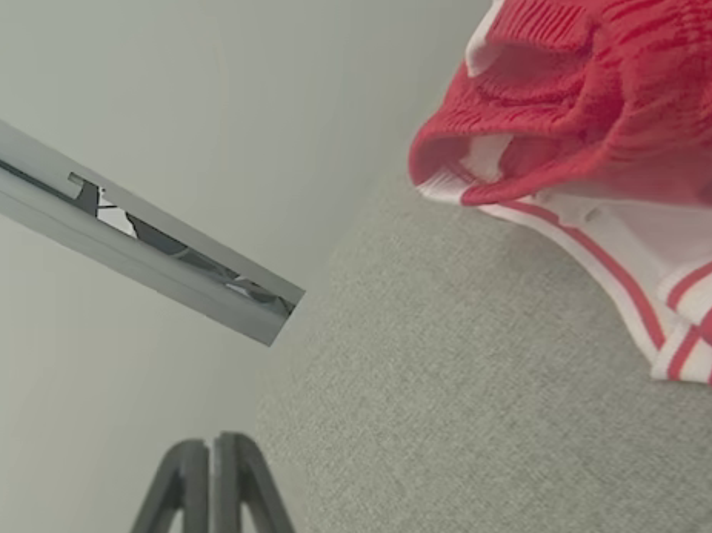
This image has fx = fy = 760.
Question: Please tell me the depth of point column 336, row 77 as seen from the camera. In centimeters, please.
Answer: 75.1

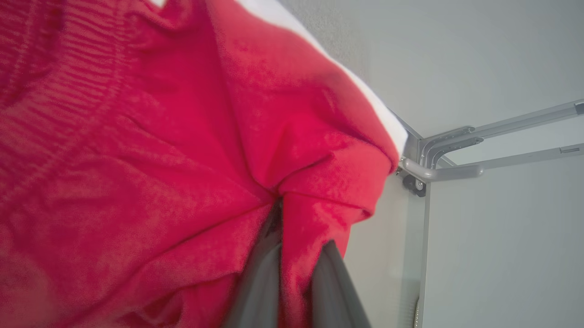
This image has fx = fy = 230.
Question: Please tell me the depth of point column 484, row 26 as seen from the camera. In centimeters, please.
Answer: 42.0

